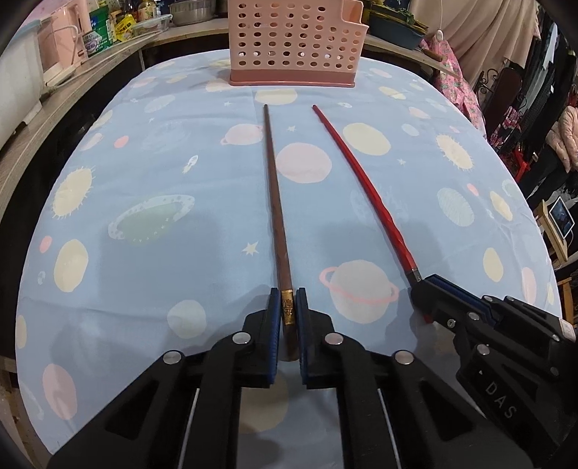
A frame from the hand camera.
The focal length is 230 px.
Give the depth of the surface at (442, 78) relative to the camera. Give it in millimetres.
Roughly 631 mm

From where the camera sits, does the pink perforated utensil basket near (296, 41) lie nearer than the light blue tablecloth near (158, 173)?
No

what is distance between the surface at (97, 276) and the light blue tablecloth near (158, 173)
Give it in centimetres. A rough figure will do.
Roughly 10 cm

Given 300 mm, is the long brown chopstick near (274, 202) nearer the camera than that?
Yes

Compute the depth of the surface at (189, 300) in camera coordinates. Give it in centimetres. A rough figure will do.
Roughly 12 cm

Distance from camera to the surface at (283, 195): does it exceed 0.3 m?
No

